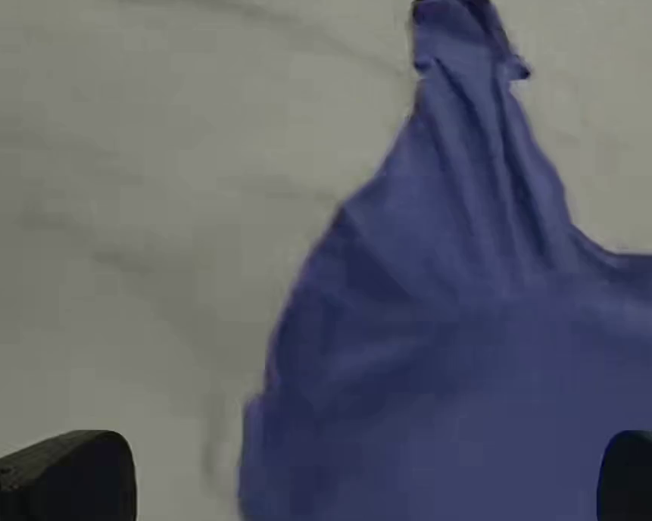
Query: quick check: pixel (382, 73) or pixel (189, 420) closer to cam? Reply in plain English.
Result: It looks like pixel (189, 420) is nearer.
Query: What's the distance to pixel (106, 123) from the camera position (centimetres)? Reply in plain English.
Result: Somewhere near 24.9 centimeters.
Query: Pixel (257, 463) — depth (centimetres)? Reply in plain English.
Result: Somewhere near 17.4 centimeters.
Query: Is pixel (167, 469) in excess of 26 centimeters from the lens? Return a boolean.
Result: false
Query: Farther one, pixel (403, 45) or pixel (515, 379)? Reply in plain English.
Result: Pixel (403, 45).
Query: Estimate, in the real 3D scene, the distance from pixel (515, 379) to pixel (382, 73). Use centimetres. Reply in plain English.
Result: 23.6 centimeters
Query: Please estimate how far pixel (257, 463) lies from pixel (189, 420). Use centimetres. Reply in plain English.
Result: They're about 3.5 centimeters apart.
